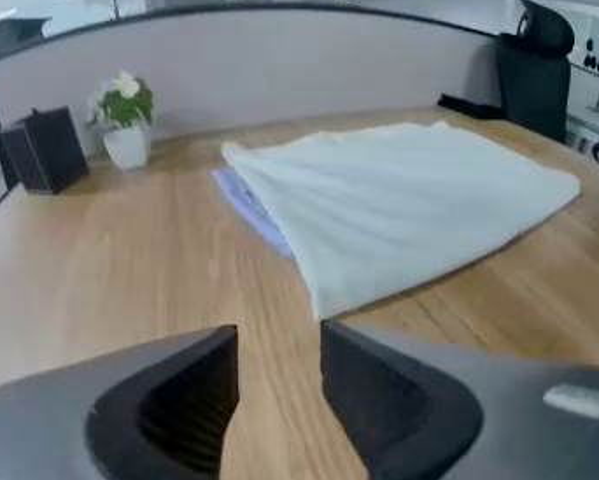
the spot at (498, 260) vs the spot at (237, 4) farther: the spot at (237, 4)
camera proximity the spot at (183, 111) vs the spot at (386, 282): the spot at (386, 282)
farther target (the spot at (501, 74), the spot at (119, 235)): the spot at (501, 74)
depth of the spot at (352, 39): 49.9 cm
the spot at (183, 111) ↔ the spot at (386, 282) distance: 49.3 cm
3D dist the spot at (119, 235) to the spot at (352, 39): 61.2 cm
